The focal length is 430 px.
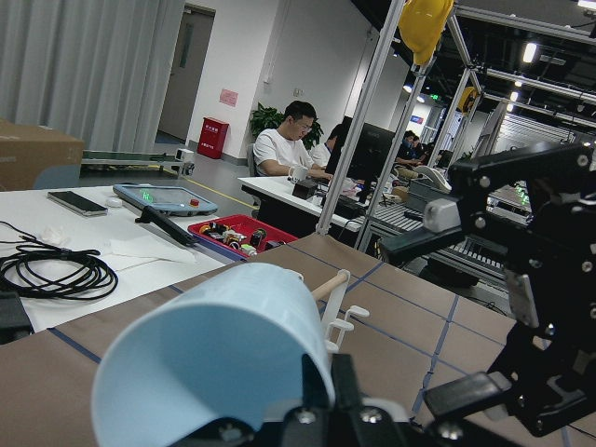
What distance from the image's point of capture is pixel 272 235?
141.7cm

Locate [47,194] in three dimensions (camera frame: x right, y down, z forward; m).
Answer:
(-0.718, -0.089, 1.227)

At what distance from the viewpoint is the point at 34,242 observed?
939mm

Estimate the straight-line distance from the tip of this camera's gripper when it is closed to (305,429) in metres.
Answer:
0.054

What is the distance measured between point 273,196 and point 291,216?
134 millimetres

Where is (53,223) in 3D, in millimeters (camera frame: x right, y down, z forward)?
(-615, -6, 1076)

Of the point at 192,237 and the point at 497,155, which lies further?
the point at 192,237

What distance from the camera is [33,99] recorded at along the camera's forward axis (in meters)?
3.353

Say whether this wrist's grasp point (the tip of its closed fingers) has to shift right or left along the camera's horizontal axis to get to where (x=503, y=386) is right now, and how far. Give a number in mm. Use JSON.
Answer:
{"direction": "right", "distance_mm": 89}

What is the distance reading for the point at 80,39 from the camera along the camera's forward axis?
351.5 centimetres

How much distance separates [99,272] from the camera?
0.907 metres

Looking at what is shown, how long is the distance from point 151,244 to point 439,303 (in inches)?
30.64

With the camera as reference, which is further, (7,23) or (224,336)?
(7,23)

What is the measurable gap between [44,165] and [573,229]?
313.2 cm

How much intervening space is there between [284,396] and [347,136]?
3.914 feet

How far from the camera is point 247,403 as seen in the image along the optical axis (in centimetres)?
18.8

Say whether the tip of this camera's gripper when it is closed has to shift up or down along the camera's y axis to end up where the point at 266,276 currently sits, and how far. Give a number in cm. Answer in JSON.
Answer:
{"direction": "up", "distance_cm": 3.6}

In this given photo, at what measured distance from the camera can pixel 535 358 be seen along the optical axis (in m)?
0.211

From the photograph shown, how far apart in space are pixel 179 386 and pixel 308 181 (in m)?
2.184

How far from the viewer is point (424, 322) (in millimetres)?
1006

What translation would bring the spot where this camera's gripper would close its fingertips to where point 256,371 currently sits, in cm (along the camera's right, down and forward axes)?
(-3.3, 1.0, 4.0)

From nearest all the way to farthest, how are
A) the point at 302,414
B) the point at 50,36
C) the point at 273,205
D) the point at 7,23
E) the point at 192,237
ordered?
the point at 302,414, the point at 192,237, the point at 273,205, the point at 7,23, the point at 50,36

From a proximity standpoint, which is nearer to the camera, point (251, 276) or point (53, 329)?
point (251, 276)

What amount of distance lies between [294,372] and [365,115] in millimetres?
1183

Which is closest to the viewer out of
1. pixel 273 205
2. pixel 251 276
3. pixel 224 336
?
pixel 251 276

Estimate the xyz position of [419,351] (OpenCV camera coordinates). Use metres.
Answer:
(0.238, 0.252, 0.863)

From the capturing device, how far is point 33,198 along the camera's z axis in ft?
3.847
